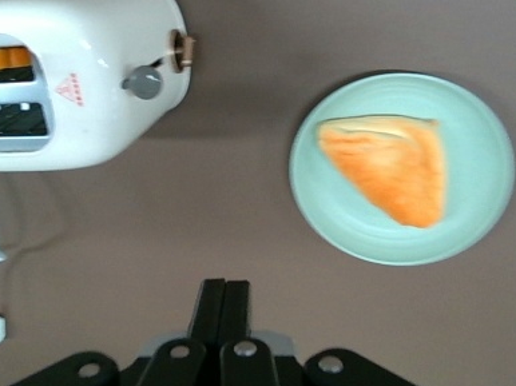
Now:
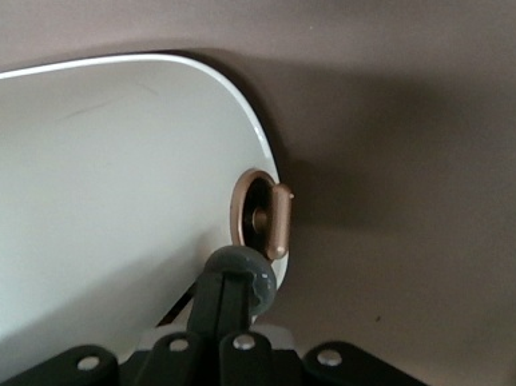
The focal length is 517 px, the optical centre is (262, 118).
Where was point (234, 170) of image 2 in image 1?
[168, 28]
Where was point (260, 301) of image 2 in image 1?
on the gripper
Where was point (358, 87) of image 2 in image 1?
out of view
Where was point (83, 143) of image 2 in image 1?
[118, 1]
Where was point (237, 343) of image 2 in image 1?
on the gripper
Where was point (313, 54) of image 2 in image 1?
out of view
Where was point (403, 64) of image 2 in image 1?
out of view
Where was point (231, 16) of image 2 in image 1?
out of view
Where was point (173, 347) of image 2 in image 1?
on the gripper
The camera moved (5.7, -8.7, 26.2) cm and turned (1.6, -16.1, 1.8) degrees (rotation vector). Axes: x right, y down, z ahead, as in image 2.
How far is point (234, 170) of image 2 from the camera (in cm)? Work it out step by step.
Same point in image 1: (168, 28)
Lens distortion: small
Without the rotation = (168, 28) rotated by (-1.6, 16.1, -1.8) degrees = (312, 45)
Parallax in y = 45 − 170 = -125 px
Pixels from centre = 45 − 118 = -73 px
Depth = (focal length × move down − pixels from centre × move ahead) ÷ parallax = (517 × (-8.7) − (-73) × 26.2) ÷ (-125) = (-4497.9 − (-1912.6)) ÷ (-125) = -2585.3 ÷ (-125) = 20.7 cm
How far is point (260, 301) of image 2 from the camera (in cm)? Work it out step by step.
Same point in image 1: it moves with the camera, so can't triangulate
Estimated depth ≈ 15.3 cm
